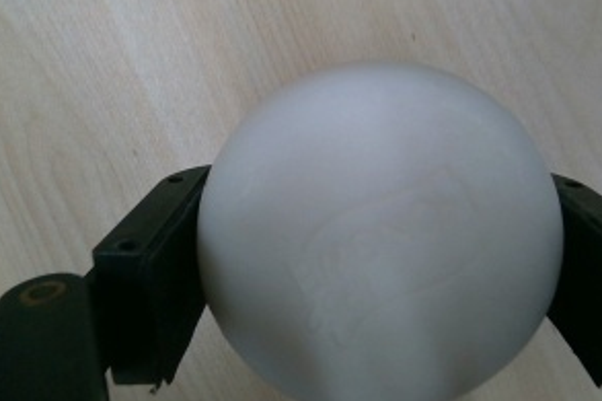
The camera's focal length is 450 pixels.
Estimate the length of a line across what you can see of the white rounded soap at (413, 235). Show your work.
Physical size ~ 6.2 cm
Endpoints: (200, 235), (561, 235)
Size in pixels = 561 - 200 = 361 px
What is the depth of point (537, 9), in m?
0.135
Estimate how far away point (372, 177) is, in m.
0.068
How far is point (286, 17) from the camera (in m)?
0.137
